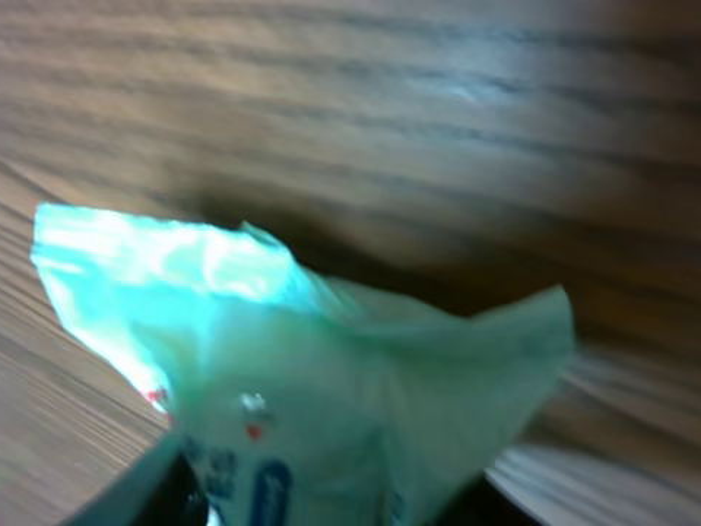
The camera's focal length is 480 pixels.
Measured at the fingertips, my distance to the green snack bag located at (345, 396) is 0.9 inches.
